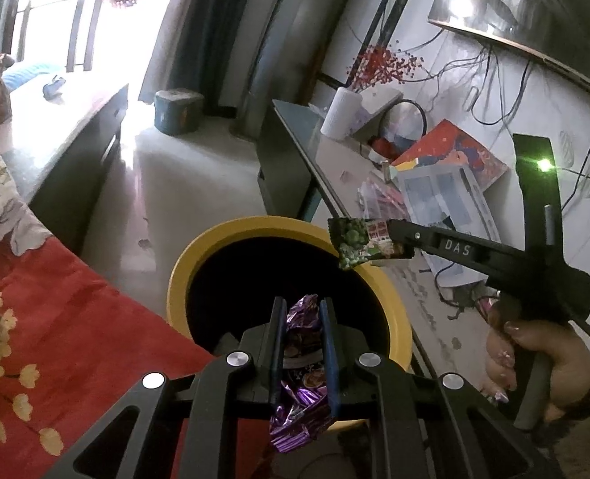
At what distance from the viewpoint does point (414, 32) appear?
0.833 metres

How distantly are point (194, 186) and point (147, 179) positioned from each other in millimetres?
242

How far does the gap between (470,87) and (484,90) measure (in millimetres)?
58

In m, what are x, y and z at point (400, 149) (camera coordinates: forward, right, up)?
(0.900, 0.379, 0.326)

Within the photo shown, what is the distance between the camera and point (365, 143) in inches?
40.53

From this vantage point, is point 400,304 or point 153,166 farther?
point 153,166

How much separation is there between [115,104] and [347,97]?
0.990m

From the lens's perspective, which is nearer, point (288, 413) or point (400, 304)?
point (288, 413)

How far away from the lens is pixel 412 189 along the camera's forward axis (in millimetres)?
653

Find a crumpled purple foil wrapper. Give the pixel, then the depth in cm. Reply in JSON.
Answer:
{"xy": [301, 410], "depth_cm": 9.3}

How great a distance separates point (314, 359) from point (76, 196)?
0.892m

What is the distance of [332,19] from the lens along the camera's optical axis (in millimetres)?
1346

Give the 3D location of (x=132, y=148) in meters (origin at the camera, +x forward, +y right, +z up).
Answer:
(1.311, -0.936, 0.517)

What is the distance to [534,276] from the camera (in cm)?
11.1

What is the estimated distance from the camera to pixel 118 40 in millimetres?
1509

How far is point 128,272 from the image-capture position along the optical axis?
31.24 inches

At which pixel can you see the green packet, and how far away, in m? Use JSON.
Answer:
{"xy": [361, 243], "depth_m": 0.240}

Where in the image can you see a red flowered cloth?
[60,312]

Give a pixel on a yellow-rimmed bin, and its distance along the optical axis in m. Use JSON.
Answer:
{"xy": [198, 258], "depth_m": 0.281}

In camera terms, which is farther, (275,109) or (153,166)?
(153,166)

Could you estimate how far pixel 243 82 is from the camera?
1748mm
